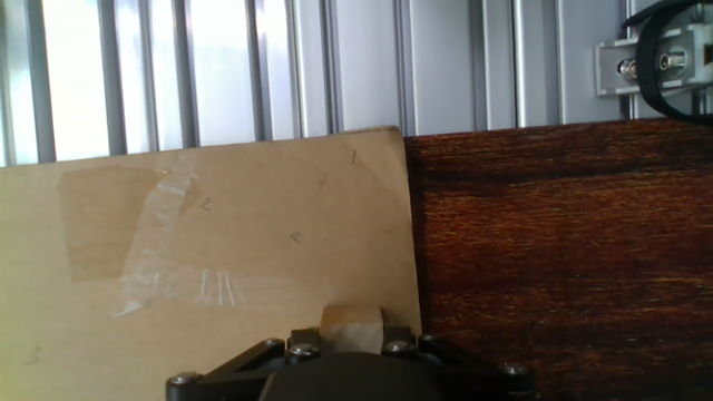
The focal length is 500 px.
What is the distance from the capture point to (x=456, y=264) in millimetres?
281

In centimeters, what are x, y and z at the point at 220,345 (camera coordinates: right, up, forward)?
(-7.6, -8.2, 27.5)

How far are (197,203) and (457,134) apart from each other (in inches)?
5.75

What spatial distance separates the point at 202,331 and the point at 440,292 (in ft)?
0.435

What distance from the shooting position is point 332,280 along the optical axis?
0.901 feet

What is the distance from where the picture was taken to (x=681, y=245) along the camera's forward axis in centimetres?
28.1

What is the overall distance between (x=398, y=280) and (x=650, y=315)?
0.469ft

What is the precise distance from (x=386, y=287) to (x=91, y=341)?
163 mm

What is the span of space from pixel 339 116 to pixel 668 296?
210 millimetres

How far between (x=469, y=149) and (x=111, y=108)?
0.649 feet

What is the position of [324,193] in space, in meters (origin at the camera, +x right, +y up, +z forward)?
(-0.019, 0.001, 0.272)

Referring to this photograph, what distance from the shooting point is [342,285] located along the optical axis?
27.5cm

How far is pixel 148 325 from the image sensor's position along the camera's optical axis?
0.275 meters

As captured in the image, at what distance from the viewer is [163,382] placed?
0.908 ft

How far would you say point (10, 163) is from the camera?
0.914 feet

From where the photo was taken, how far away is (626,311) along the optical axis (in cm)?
28.3

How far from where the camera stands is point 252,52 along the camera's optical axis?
0.908 feet

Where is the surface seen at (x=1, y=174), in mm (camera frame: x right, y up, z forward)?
(-193, 12, 271)
